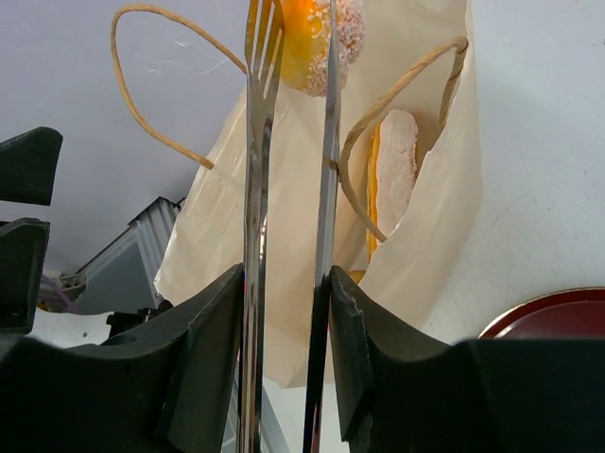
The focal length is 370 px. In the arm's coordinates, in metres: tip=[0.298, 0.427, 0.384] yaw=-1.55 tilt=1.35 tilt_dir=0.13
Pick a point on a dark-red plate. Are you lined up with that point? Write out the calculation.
Dark-red plate: at (572, 313)
Going straight down, the gripper lands at: (427, 359)
Error right in the picture ≈ 0.157 m
Error up in the picture ≈ 0.040 m
Picture right, in the arm's axes = (cos(yaw), sin(yaw)) = (cos(-1.55), sin(-1.55)) = (0.021, -1.000)
Picture up, in the arm's axes = (-sin(yaw), cos(yaw)) = (1.000, 0.021)
Move = error right × picture right + error up × picture up = 0.157 × (0.021, -1.000) + 0.040 × (1.000, 0.021) = (0.043, -0.156) m
New position = tip + move = (0.298, 0.427) + (0.043, -0.156) = (0.341, 0.271) m
Distance to move = √(0.043² + (-0.156)²) = 0.162 m
Lined up (within 0.02 m)? 0.162 ≥ 0.02, so no
